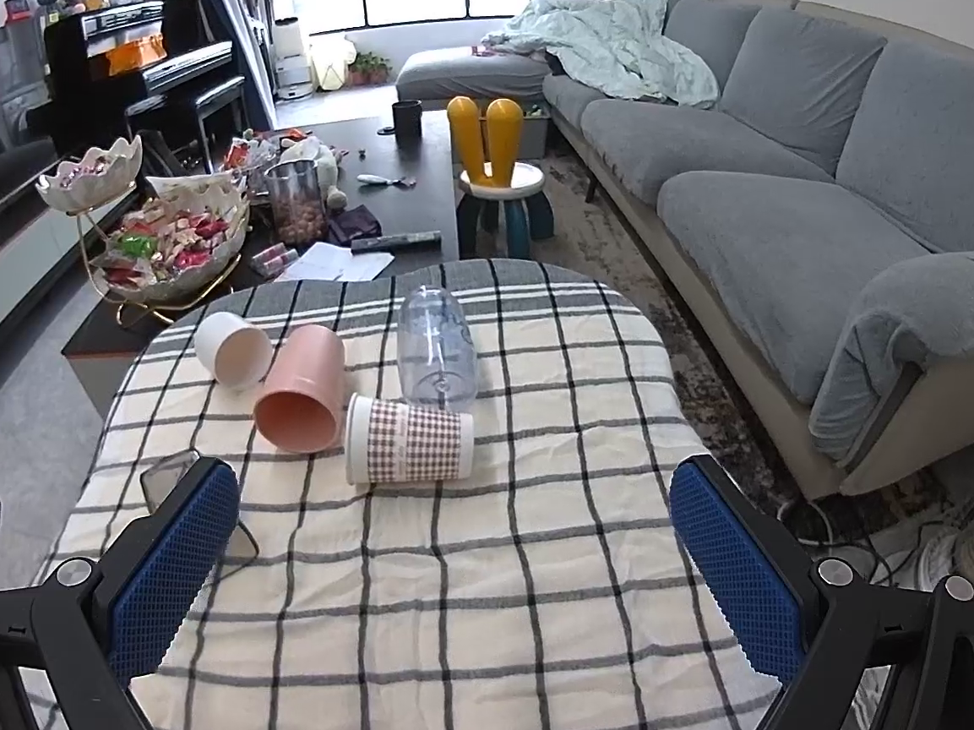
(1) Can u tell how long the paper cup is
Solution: Around 95 millimeters
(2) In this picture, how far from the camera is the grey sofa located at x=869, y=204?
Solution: Around 988 millimeters
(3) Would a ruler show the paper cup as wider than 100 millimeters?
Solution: No
